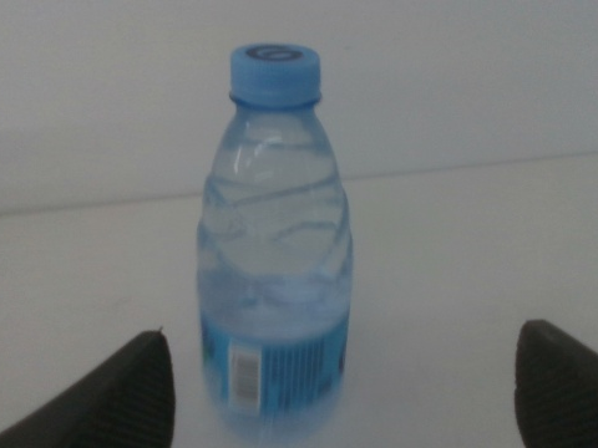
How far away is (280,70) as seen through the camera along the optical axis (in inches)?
7.46

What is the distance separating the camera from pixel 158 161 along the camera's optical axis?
0.438m

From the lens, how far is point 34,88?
38.8 centimetres

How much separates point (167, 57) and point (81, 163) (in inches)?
4.03

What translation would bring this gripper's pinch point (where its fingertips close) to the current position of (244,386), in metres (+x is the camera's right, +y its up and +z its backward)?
(-0.032, -0.038, -0.121)

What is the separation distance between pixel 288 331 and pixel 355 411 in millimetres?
68

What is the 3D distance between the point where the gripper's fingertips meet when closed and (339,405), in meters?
0.162

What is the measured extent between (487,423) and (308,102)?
17.4 cm

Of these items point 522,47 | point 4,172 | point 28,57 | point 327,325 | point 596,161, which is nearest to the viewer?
point 327,325

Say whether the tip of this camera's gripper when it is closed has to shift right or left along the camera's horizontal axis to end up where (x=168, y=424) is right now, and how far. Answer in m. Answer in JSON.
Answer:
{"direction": "left", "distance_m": 0.036}

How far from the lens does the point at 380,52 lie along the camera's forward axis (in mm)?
433

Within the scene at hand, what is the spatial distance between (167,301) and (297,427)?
0.377ft

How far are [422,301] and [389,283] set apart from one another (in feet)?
0.084

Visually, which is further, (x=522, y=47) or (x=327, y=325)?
(x=522, y=47)

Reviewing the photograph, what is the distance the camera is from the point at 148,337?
114mm

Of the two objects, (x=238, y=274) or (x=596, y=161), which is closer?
(x=238, y=274)

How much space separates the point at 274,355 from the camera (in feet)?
0.764

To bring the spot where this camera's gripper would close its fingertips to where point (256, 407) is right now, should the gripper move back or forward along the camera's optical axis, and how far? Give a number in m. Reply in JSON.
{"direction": "forward", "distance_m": 0.128}

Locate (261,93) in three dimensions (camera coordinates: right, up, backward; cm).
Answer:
(-1.3, 4.4, -19.1)

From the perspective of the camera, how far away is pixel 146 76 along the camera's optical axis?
1.314 feet

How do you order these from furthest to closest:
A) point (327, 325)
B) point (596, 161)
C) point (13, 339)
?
point (596, 161), point (13, 339), point (327, 325)

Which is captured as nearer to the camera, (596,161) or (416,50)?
(416,50)

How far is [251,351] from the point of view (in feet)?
0.756

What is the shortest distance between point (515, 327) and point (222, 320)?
0.611ft

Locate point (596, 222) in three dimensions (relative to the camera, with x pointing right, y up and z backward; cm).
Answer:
(23.0, 0.1, -43.1)

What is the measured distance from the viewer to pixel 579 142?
0.534 metres

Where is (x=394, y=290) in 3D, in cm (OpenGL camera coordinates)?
(5.9, -4.2, -34.9)
